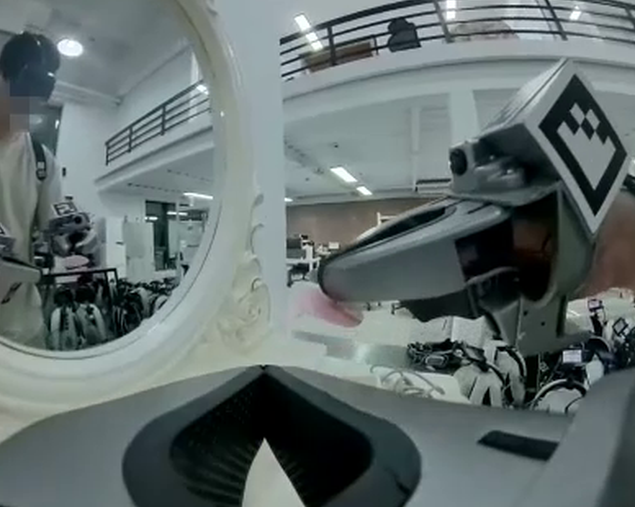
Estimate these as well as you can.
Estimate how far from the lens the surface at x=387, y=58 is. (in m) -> 2.09 m, roughly.
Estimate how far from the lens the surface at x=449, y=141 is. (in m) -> 3.41 m, roughly.
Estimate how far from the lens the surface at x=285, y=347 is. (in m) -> 0.52 m, roughly.
